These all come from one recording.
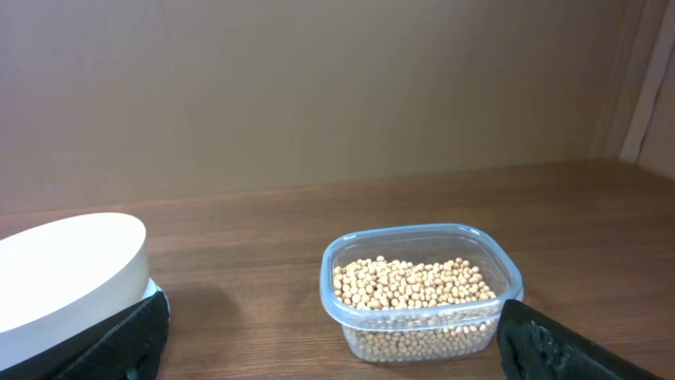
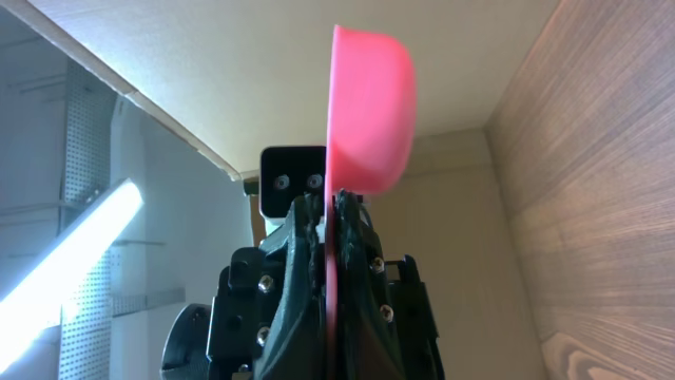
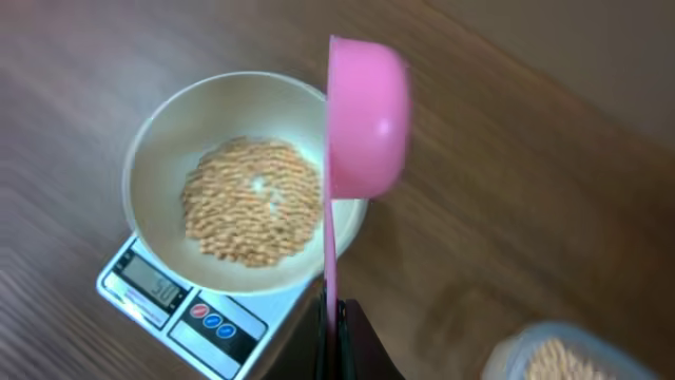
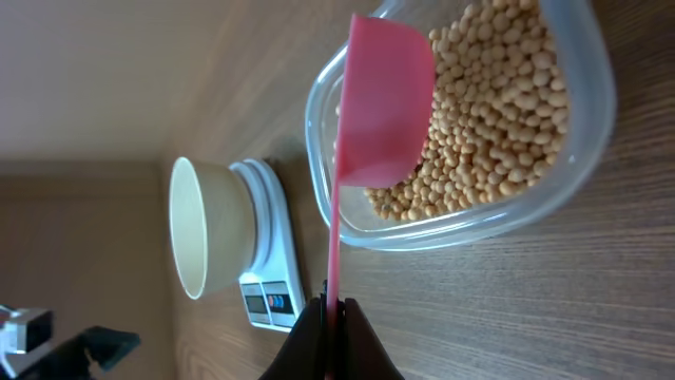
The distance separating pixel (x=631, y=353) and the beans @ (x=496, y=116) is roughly 12.5 centimeters.
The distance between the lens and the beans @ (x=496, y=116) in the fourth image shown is 16.5 centimeters.
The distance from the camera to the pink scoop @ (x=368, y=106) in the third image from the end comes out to 11.8 centimeters.
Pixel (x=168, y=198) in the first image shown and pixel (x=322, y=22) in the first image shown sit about 41.6 centimeters from each other.
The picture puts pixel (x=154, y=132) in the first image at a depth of 58.3 centimeters.
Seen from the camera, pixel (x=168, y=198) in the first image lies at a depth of 63.7 centimeters.
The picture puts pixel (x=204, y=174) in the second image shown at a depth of 252.3 centimeters.
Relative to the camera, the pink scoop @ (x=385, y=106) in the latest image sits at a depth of 11.9 centimeters.
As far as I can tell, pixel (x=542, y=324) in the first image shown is 7.7 centimeters from the camera.
